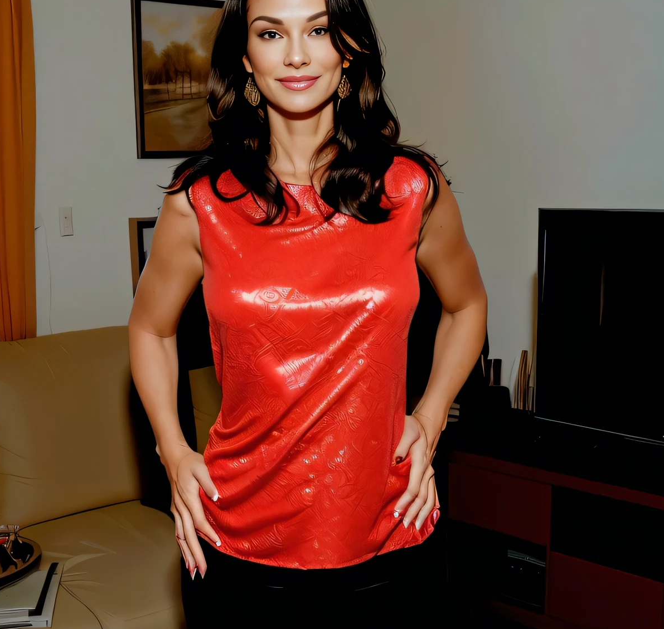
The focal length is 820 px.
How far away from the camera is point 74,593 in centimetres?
214

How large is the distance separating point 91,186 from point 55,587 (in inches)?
58.6

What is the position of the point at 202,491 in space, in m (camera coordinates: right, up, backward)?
(-0.20, -0.27, -1.24)

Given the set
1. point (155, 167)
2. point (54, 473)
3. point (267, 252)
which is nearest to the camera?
point (267, 252)

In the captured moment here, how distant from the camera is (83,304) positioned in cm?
302

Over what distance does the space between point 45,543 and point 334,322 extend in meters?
1.66

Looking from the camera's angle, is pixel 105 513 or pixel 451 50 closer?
pixel 105 513

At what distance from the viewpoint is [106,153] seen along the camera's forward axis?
3.03 metres

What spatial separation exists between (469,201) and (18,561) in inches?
80.7

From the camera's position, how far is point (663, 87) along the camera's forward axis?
2561mm

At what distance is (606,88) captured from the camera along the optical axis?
271cm

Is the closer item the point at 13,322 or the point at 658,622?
the point at 658,622

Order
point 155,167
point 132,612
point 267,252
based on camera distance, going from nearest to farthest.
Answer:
point 267,252, point 132,612, point 155,167

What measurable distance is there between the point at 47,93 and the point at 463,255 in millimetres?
2074

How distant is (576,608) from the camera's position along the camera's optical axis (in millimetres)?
2394

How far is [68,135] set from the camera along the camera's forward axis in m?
2.93

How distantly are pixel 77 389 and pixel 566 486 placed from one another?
155 centimetres

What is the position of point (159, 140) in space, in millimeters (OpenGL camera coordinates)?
(-660, 663, -3146)

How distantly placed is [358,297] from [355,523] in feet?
1.05

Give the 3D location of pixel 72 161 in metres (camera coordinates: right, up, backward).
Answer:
(-0.93, 0.55, -2.95)

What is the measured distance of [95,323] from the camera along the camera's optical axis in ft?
10.00

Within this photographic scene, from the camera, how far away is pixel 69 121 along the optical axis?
9.63 feet

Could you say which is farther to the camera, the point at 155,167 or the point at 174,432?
the point at 155,167
